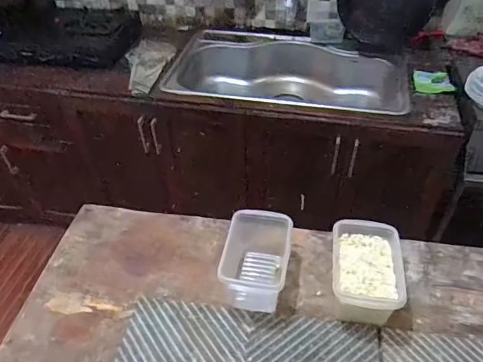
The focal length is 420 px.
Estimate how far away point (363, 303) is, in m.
0.63
